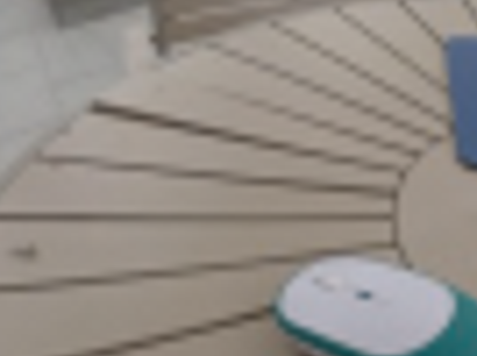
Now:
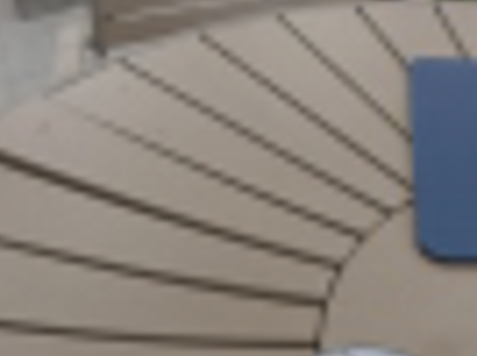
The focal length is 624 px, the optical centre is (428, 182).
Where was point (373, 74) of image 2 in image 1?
[416, 48]
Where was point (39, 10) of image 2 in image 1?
[77, 19]
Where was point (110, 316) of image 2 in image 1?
[237, 208]
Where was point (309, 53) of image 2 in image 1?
[364, 35]
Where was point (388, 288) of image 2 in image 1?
[438, 185]
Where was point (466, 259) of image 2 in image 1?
out of view
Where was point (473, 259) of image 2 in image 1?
out of view
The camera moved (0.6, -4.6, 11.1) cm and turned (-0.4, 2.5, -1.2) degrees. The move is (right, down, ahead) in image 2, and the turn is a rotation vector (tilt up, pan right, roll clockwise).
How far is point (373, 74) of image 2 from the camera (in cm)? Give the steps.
Match in image 1: (416, 48)
Lens distortion: small
Without the rotation = (416, 48) rotated by (0.4, -2.5, 1.2) degrees = (392, 43)
Shift in y = 43 − 74 = -31 px
Pixels from centre = 43 − 182 = -139 px
Depth = (focal length × move down − pixels from centre × move ahead) / shift = (624 × (-4.6) − (-139) × 11.1) / (-31) = (-2870.4 − (-1542.9)) / (-31) = -1327.5 / (-31) = 42.8 cm
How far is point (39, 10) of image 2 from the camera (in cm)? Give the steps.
Match in image 1: (77, 19)
Lens distortion: too large to triangulate
Estimated depth ≈ 237.9 cm
